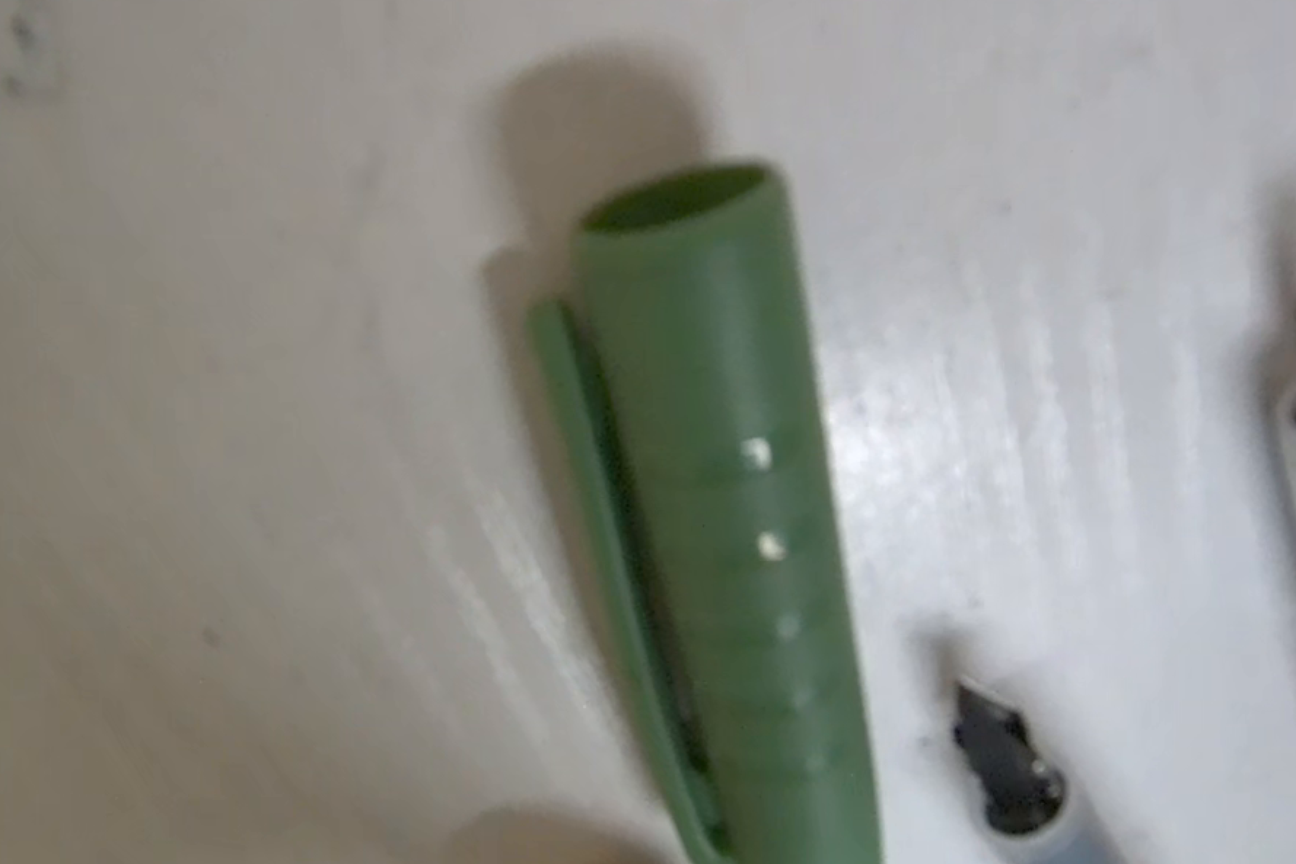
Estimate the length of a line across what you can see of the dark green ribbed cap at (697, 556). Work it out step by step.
Actual size: about 1.8 cm
Opposite edges: (578, 576), (841, 534)
Apparent size = sqrt((841 - 578)^2 + (576 - 534)^2) = 266 px
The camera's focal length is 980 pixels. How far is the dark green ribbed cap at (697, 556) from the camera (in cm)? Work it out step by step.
Distance = focal length * actual size / apparent size = 980 * 1.8 / 266 = 6.6 cm
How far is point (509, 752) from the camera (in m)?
0.079
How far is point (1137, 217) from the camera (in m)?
0.071
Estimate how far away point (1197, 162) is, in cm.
7.1
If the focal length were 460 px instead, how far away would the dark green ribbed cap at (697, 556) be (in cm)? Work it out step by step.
Distance = focal length * actual size / apparent size = 460 * 1.8 / 266 = 3.1 cm
